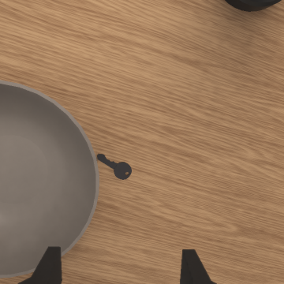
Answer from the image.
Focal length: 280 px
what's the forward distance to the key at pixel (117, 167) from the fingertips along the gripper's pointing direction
Roughly 6.6 in ahead of the tips.
